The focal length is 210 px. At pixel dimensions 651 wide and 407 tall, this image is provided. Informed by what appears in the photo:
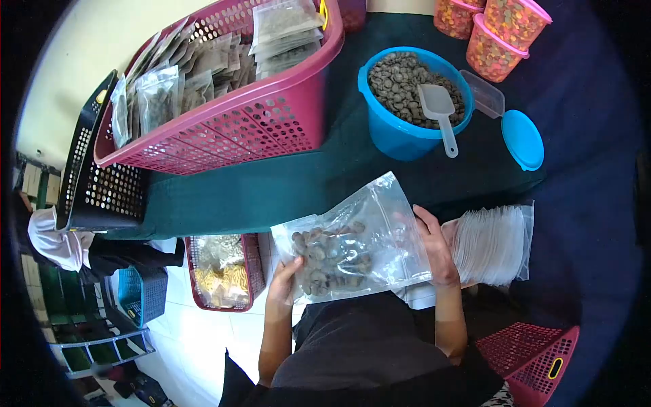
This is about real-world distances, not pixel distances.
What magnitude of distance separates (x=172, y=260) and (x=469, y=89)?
1.981 meters

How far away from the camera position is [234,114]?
0.243 metres

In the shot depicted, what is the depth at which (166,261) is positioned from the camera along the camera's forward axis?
1263 millimetres

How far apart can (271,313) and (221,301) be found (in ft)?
2.782

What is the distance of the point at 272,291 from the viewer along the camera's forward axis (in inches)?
11.59

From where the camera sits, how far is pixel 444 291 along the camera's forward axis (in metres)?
0.268

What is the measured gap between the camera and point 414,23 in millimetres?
570

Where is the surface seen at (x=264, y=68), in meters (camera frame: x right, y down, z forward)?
(-0.129, -0.251, 0.334)

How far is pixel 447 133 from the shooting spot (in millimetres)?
266

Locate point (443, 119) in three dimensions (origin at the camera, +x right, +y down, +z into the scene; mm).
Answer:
(175, -121, 272)

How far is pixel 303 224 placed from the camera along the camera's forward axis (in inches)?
11.75

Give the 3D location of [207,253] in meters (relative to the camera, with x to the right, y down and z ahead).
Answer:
(-0.706, 0.322, 1.010)

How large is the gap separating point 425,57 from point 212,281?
123.4cm

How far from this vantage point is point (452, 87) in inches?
12.44

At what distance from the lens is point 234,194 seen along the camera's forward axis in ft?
1.628
